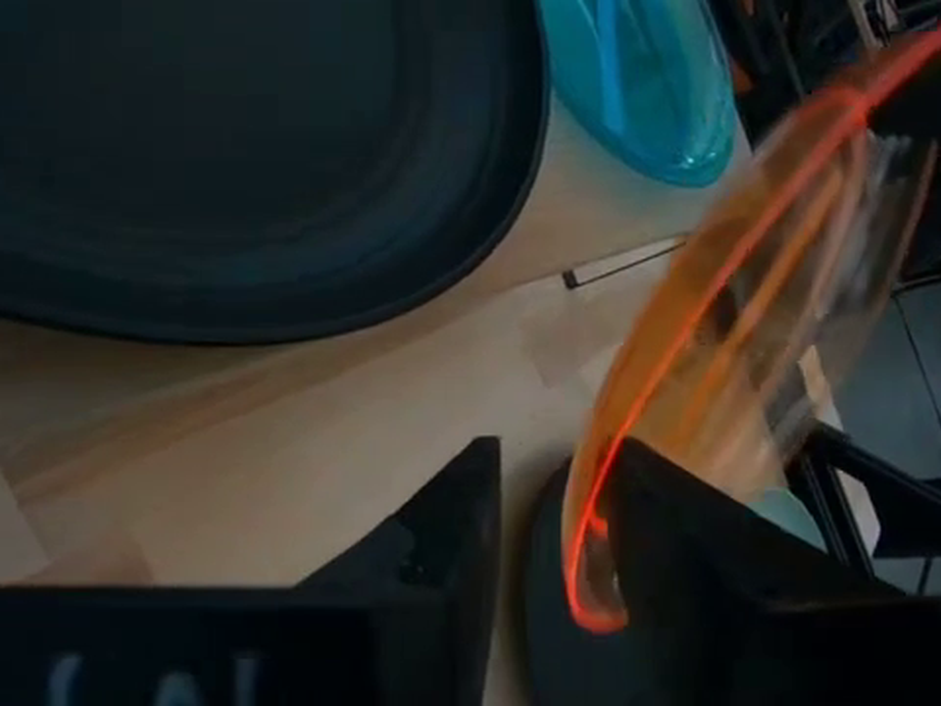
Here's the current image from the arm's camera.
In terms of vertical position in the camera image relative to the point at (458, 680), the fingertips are further up.
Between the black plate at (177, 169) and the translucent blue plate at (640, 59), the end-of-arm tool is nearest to the black plate.
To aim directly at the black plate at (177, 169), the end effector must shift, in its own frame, up.
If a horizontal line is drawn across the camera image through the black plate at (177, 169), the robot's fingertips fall below it.
